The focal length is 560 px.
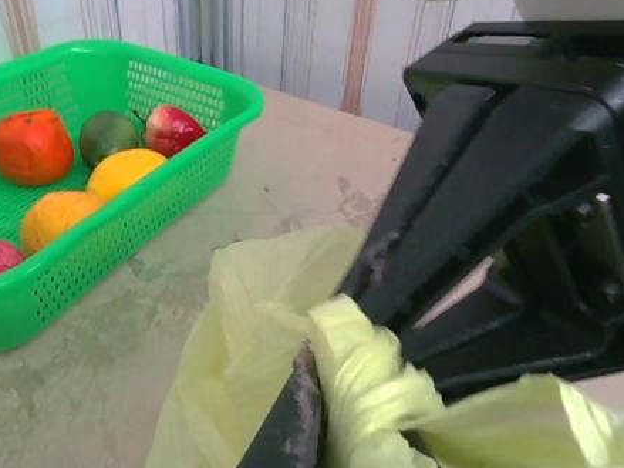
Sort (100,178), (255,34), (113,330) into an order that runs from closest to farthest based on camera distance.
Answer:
(113,330) < (100,178) < (255,34)

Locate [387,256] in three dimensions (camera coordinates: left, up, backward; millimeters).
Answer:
(-15, -4, -112)

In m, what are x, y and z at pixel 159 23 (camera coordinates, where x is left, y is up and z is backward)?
(0.219, 0.303, -0.783)

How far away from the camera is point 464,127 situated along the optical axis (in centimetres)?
11.4

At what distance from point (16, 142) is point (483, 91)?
0.520 metres

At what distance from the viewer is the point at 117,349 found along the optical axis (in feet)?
1.407

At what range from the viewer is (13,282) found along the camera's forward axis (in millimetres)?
345

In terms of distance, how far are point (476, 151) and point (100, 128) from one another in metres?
0.521

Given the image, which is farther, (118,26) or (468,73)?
(118,26)

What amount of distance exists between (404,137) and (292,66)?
225 millimetres

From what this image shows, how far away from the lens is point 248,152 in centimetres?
65.4

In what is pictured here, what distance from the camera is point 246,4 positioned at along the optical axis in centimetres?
80.3

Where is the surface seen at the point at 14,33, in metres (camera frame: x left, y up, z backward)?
(0.322, 0.217, -0.591)

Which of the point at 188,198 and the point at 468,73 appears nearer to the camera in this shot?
the point at 468,73

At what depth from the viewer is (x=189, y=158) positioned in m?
0.463

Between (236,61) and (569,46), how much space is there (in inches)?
31.79

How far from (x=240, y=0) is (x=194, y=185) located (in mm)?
405

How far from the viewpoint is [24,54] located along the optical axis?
0.612 meters

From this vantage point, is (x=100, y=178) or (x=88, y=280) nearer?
(x=88, y=280)

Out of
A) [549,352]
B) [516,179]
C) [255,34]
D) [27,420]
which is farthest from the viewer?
[255,34]

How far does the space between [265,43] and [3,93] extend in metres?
0.389

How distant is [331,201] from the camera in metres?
0.597

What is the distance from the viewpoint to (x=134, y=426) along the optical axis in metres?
0.383
